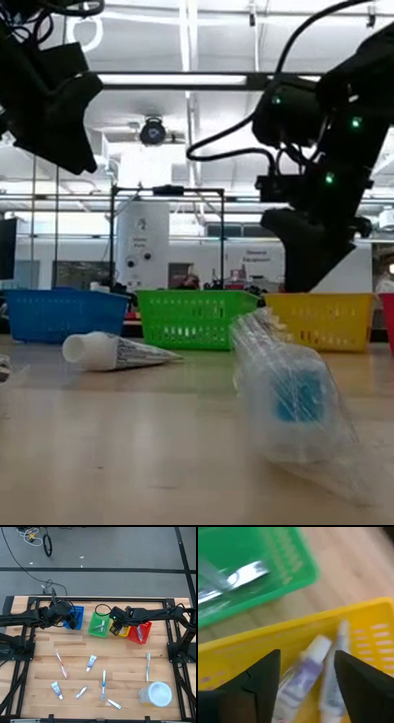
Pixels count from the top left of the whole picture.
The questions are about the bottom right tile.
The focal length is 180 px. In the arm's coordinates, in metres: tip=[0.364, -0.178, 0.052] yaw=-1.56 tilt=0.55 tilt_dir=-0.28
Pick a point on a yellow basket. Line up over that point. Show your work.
Yellow basket: at (284, 630)
Where the gripper would land: (298, 655)
Offset right in the image: about -0.016 m
Offset up in the image: about 0.016 m
Image right, in the arm's axes = (cos(yaw), sin(yaw)) = (cos(-1.56), sin(-1.56)) = (0.011, -1.000)
Image up, in the arm's axes = (-sin(yaw), cos(yaw)) = (1.000, 0.011)
Move = offset right * image right + offset up * image up = -0.016 * (0.011, -1.000) + 0.016 * (1.000, 0.011) = (0.016, 0.016) m
Target = tip + move = (0.364, -0.178) + (0.016, 0.016) = (0.380, -0.162) m
Length of the move = sqrt(0.016^2 + 0.016^2) = 0.023 m
Lined up already (within 0.02 m)? 0.023 >= 0.02, so no
